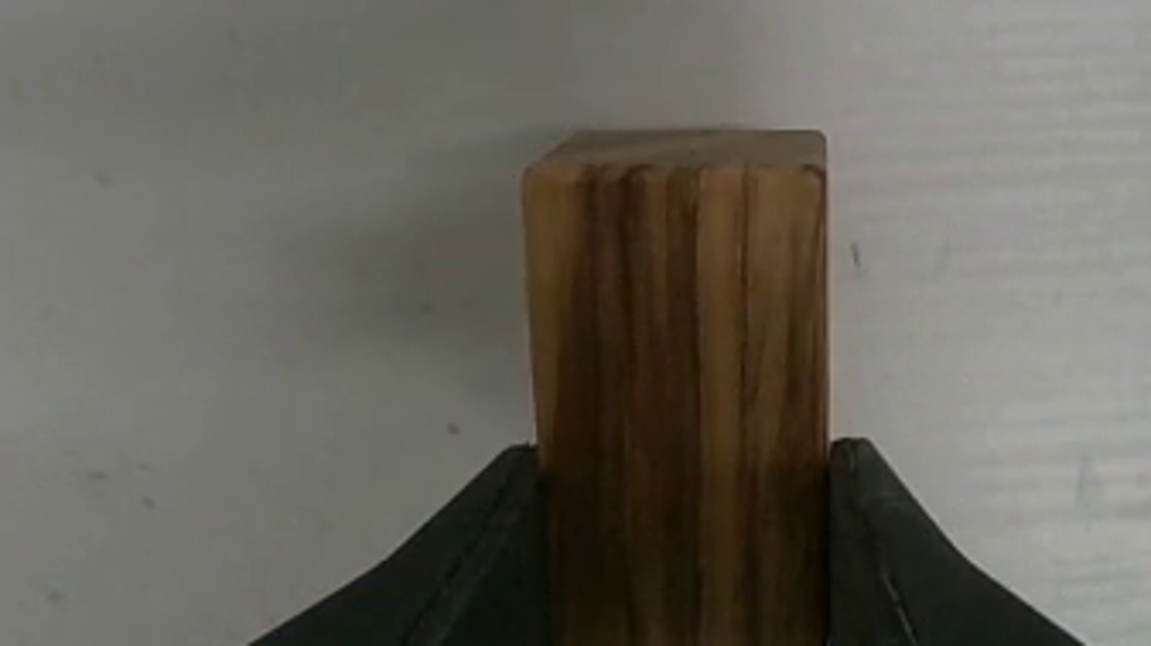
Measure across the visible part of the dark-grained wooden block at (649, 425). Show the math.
Real size ~ 2.8 cm
Opposite edges: (541, 425), (824, 425)
Size in the image = 824 - 541 = 283 px
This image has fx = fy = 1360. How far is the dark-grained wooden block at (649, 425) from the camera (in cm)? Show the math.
Depth = focal length * real size / size in the image = 1360 * 2.8 / 283 = 13.5 cm
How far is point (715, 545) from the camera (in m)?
0.137
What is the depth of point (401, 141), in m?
0.176
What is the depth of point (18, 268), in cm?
17.9
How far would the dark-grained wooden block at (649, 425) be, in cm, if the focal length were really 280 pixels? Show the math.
Depth = focal length * real size / size in the image = 280 * 2.8 / 283 = 2.8 cm
